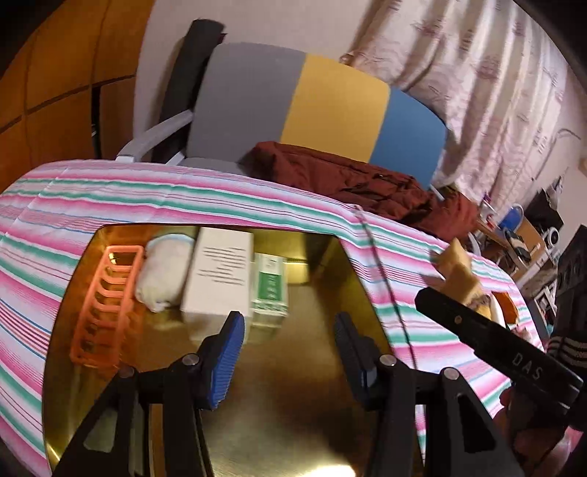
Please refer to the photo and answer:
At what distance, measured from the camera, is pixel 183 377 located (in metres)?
0.07

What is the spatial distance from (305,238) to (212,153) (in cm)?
77.4

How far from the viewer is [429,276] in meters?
0.36

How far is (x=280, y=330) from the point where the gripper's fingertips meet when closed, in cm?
9.3

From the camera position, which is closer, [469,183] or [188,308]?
[188,308]

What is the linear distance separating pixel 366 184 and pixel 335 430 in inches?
32.34

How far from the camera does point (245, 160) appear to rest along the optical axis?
2.777 ft

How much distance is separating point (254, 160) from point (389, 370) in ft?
2.73

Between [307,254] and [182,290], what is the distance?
0.15 metres

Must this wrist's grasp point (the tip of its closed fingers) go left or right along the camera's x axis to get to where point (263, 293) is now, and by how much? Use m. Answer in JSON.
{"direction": "left", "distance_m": 0.023}

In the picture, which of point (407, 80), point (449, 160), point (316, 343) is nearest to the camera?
point (316, 343)

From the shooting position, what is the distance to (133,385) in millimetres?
56

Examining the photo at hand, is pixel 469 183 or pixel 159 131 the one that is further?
pixel 469 183

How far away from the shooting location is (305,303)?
24.6 centimetres

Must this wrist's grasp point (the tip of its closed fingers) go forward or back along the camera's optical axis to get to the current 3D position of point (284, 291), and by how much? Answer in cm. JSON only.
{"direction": "forward", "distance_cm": 7.9}

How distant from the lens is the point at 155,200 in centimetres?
29.7

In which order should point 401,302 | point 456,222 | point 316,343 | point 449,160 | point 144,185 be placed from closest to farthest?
point 316,343 < point 401,302 < point 144,185 < point 456,222 < point 449,160

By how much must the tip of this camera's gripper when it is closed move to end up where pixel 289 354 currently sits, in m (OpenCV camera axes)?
(0.001, 0.058, 0.069)

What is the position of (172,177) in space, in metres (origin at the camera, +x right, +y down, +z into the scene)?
(-0.209, -0.142, 0.348)

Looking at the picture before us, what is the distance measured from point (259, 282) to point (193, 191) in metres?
0.22

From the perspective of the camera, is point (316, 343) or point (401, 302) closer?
point (316, 343)

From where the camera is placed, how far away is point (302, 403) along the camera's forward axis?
0.17 metres

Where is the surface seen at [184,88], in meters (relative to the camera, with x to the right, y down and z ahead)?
(-0.454, -0.733, 0.701)

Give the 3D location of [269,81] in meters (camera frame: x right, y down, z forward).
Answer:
(-0.074, -0.672, 0.669)

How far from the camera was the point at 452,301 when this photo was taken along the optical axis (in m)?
0.12

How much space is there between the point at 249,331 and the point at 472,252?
2.801ft

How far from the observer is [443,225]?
0.50 metres
